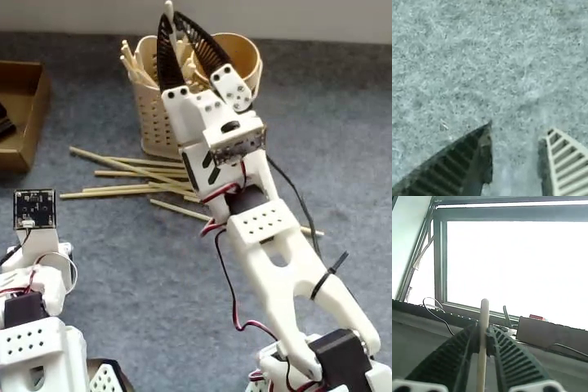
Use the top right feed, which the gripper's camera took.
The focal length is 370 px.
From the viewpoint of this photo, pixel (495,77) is 16.5cm away.
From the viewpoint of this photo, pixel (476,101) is 16.4cm away.
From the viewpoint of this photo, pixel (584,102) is 15.4cm away.
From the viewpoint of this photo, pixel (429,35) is 17.6cm away.
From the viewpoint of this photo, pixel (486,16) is 17.2cm away.
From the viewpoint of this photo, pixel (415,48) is 17.6cm away.
